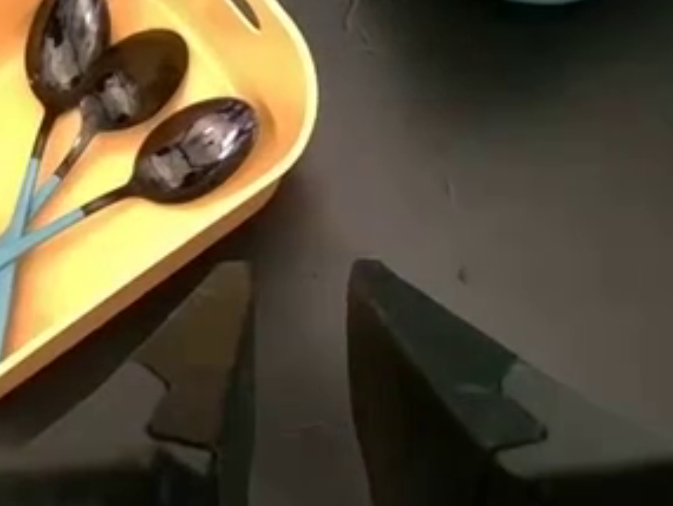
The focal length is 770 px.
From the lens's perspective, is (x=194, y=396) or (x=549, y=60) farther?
(x=549, y=60)

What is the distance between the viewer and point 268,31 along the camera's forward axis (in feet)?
0.792

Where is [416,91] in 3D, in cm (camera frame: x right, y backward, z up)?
(3.1, -31.1, 6.5)

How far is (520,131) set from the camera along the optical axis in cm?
30.9

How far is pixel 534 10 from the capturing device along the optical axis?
0.319 metres

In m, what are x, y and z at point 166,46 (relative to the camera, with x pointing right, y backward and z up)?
(-0.069, -0.300, 0.084)

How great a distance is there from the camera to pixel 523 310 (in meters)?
0.297

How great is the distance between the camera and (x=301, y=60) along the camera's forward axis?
0.733 feet

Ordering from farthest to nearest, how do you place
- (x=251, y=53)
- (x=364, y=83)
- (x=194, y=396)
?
(x=364, y=83)
(x=251, y=53)
(x=194, y=396)

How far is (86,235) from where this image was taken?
291 millimetres

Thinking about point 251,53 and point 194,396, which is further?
point 251,53

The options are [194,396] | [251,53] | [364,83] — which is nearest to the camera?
[194,396]

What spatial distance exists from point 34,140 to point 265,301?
11.3 centimetres

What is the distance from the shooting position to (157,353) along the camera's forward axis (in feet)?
0.246

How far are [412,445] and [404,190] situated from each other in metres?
0.224

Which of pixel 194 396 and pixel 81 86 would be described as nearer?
pixel 194 396

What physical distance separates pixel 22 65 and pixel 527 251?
21.6 centimetres

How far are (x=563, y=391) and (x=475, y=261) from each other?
0.228 metres

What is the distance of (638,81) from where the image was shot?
1.033 ft

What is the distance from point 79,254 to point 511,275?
16.5 centimetres

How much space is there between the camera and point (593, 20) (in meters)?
0.319

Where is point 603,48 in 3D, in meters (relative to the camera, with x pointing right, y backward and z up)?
(0.105, -0.317, 0.082)

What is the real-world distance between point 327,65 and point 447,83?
0.160ft
